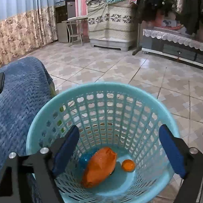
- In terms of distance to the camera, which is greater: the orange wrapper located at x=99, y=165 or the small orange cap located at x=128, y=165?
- Farther: the small orange cap
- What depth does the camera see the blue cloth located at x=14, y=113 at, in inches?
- That's 9.2 in.
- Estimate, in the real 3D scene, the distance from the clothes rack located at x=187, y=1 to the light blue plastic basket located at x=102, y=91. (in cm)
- Roughly 163.2 cm in a straight line.
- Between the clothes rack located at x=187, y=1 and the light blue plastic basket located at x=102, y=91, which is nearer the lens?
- Looks like the light blue plastic basket.
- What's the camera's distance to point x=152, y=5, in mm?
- Roughly 1147 mm.
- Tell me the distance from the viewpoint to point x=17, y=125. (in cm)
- I'd estimate 20.4 cm.
